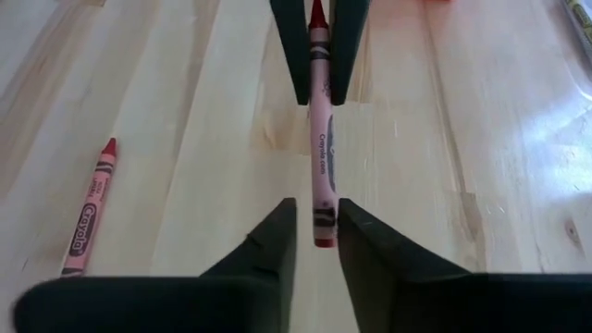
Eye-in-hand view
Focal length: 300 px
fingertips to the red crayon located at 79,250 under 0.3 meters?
yes

